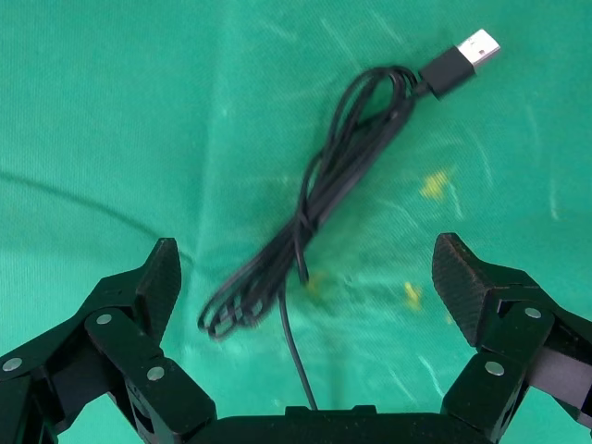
Is the camera more than 0.07m away from the spot at x=571, y=341? Yes or no? Yes.
Compute the depth of the spot at x=296, y=279 in camera coordinates. 0.205m.
What distance is there between the spot at x=236, y=216 and the spot at x=453, y=286? 0.102m.
Can you tell how far the spot at x=236, y=216 is from the camera? 0.192m.
What depth does the camera see the spot at x=553, y=228 at? 0.230m.
what's the real distance the spot at x=322, y=282 to the spot at x=553, y=228 0.135m.
